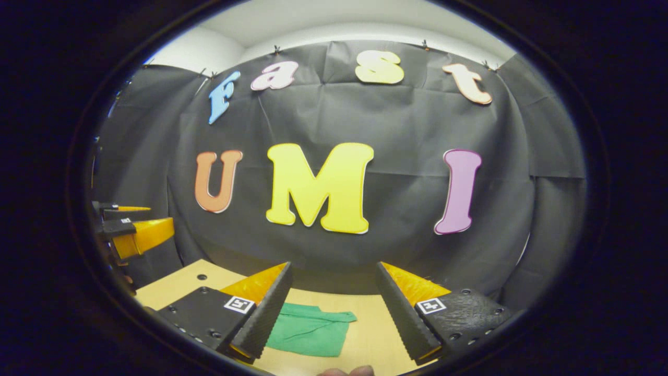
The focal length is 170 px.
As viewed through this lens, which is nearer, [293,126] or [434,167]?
[434,167]

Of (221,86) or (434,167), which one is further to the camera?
(221,86)

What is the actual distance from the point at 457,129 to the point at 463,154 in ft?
0.386

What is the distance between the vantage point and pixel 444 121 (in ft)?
1.516

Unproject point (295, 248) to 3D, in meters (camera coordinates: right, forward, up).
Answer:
(-0.134, 0.521, -0.216)

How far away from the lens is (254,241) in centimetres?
53.9

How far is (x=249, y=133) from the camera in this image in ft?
1.834

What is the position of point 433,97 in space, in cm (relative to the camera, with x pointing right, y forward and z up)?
(39.4, 47.4, 42.9)

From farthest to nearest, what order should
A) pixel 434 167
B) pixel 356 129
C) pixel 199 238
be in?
pixel 199 238 → pixel 356 129 → pixel 434 167

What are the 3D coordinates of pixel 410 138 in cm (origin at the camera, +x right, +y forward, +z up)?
(24.6, 48.0, 19.8)

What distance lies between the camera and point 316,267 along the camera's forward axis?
20.35 inches

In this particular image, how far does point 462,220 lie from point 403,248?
23.1cm

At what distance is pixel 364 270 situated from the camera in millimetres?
504

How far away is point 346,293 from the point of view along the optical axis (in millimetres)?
556

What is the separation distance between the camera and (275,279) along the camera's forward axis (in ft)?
0.348

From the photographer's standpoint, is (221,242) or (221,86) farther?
(221,86)

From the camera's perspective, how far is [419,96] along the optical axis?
486 mm

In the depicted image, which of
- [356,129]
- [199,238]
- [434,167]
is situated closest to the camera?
[434,167]

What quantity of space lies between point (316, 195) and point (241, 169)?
31.5 cm

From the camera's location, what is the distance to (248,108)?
57.0 cm

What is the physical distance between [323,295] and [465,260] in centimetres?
60.4

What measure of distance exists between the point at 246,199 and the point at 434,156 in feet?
2.191

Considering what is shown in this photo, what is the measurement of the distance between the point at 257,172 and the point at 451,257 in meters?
0.795
